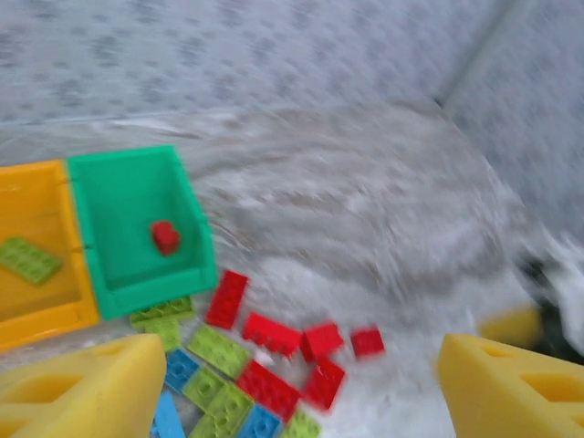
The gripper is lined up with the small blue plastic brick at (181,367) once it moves 4.7 inches left and 8.5 inches down.
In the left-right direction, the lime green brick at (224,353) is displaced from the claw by 3.2 inches left.
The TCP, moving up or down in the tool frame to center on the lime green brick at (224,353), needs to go 8.8 inches down.
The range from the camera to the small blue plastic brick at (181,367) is 14.0 inches.
